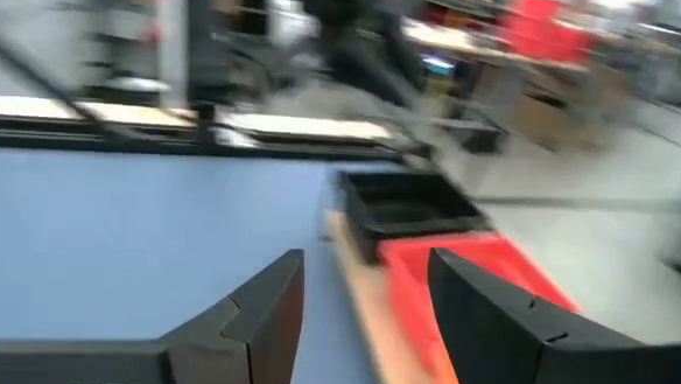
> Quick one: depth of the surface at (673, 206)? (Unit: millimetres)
2882 millimetres from the camera.
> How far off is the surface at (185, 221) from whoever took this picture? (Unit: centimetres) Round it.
Looks like 48 centimetres.
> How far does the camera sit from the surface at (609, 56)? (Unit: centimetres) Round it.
That's 294 centimetres.
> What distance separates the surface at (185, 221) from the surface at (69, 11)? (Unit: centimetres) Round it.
They're about 239 centimetres apart.
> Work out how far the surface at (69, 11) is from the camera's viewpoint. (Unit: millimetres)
Roughly 2125 millimetres from the viewpoint.
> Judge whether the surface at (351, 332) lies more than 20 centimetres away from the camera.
yes
